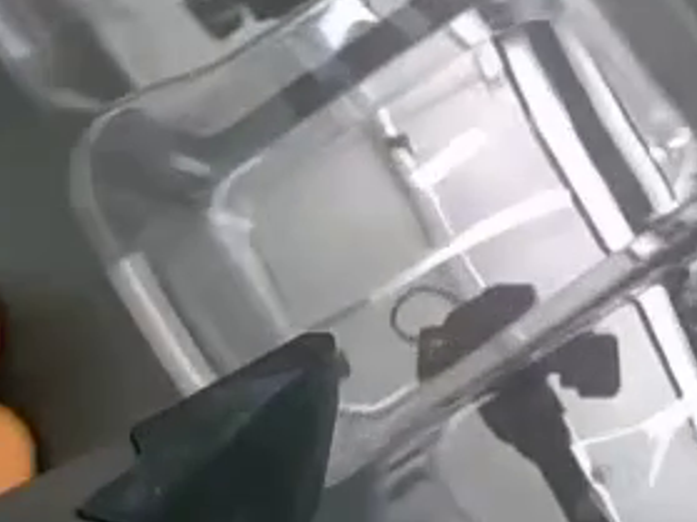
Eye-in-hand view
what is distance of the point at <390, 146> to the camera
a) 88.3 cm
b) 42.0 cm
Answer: b
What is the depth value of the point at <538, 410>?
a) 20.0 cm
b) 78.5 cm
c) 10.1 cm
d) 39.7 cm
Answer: d
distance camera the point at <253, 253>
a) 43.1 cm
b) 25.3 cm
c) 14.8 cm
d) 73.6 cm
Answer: a
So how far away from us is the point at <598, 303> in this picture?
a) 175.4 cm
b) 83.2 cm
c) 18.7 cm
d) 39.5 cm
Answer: d
